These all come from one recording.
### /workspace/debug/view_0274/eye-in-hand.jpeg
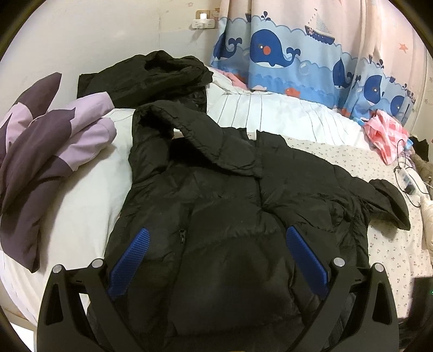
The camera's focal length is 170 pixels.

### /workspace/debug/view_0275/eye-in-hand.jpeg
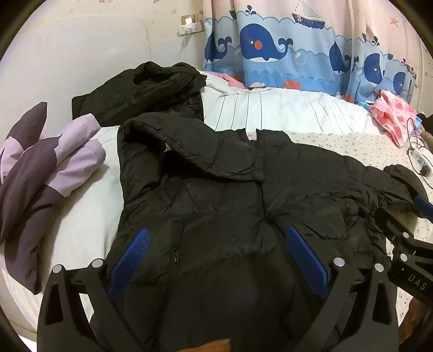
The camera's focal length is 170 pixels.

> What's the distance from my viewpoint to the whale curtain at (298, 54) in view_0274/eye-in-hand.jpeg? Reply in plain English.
I'd estimate 633 millimetres.
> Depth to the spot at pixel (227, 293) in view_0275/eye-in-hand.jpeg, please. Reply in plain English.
I'd estimate 130 millimetres.
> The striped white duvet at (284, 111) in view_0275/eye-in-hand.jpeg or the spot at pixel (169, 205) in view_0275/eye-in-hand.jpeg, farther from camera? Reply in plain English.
The striped white duvet at (284, 111) in view_0275/eye-in-hand.jpeg, by depth.
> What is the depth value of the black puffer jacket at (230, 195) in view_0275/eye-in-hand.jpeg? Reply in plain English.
I'd say 284 millimetres.
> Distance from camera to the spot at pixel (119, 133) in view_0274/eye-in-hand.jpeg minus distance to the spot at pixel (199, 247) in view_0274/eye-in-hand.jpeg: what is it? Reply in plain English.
The gap is 144 millimetres.
